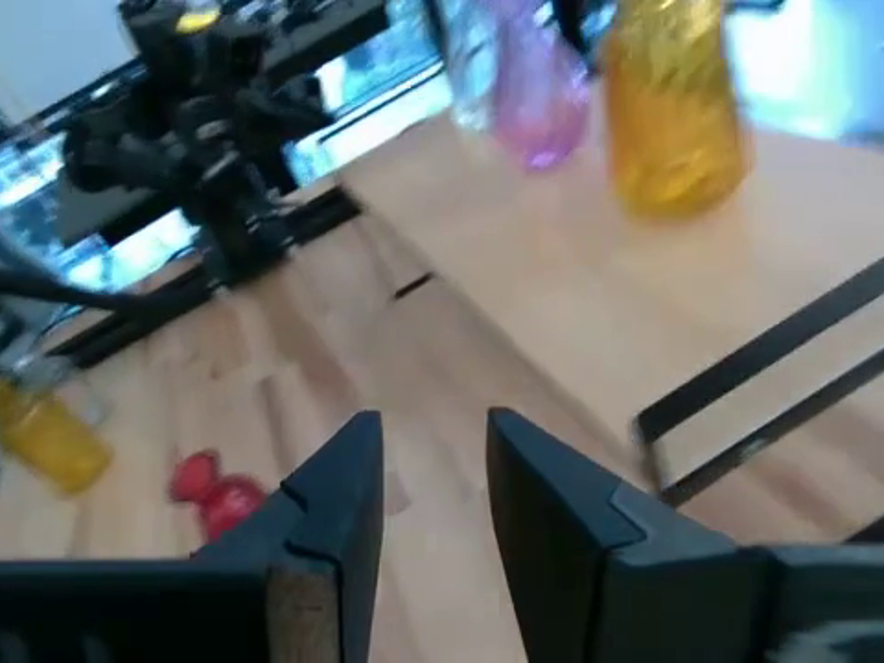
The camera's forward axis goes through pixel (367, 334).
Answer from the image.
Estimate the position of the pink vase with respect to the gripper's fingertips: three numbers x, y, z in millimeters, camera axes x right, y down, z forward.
(90, -168, 256)
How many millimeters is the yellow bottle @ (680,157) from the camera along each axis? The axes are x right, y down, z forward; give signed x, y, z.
(143, -83, 280)
